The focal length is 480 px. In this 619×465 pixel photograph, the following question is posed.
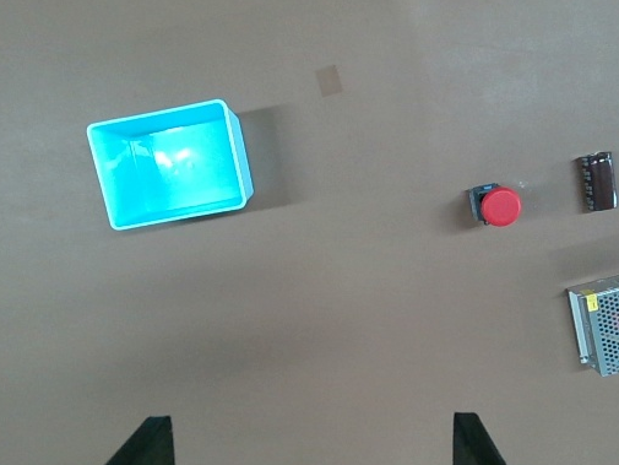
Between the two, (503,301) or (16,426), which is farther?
(16,426)

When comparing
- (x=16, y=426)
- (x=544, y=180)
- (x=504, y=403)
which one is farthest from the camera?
(x=16, y=426)

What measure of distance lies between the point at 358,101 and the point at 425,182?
0.387 feet

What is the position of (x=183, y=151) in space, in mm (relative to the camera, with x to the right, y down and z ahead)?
(-143, -92, 558)

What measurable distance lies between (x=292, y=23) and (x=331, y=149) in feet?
0.463

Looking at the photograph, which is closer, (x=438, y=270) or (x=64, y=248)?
(x=438, y=270)

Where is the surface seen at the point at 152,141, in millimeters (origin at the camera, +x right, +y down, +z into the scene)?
(-178, -103, 559)

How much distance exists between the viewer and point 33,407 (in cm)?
62.4

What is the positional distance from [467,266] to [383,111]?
20.3 centimetres

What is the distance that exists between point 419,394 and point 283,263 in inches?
9.13

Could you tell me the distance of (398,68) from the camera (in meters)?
0.520

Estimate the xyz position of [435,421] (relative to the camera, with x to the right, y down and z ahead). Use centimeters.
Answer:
(15.7, 23.5, 57.2)

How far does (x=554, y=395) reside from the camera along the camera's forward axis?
21.72 inches

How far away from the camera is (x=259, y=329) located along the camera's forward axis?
1.898ft

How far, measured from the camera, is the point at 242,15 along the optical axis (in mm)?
531

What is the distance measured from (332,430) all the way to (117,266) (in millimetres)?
331

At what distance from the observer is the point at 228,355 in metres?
0.587

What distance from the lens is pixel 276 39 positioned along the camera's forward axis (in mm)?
530

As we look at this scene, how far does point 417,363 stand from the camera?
0.564m

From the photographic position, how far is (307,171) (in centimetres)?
54.7

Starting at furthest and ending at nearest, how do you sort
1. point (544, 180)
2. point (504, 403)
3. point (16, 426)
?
point (16, 426) → point (504, 403) → point (544, 180)

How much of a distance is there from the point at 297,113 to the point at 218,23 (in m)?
0.128
